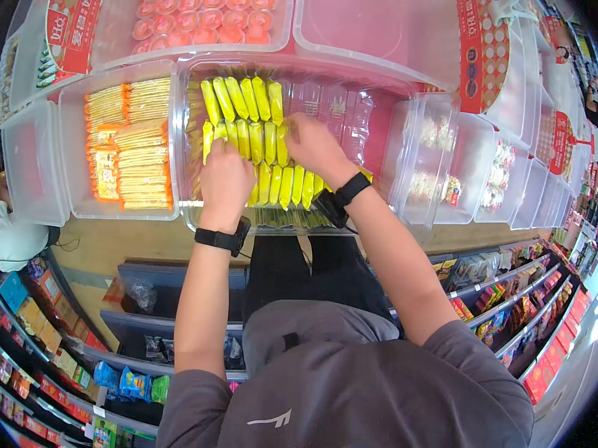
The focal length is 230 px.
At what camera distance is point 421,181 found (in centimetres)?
53.9

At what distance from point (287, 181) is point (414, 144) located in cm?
28.5

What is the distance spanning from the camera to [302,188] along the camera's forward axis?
504 millimetres

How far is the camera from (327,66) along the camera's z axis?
0.32 meters

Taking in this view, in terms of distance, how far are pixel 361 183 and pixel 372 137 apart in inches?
9.89

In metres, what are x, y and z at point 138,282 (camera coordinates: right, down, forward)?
(-1.039, 0.392, 1.205)

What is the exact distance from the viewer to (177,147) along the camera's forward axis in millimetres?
340

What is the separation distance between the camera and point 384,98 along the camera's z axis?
19.43 inches

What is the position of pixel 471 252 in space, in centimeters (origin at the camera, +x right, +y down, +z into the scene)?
(192.0, 33.4, 202.4)

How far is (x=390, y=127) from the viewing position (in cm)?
53.3

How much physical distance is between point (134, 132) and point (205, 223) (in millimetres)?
247

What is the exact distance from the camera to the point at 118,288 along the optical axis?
49.96 inches

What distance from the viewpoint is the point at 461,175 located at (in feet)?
1.95

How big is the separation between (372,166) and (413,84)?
0.795ft

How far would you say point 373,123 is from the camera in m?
0.52

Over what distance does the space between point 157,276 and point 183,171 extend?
1.20 m

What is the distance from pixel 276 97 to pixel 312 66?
0.332 feet

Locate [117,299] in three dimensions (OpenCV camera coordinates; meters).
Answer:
(-1.360, 0.591, 1.274)
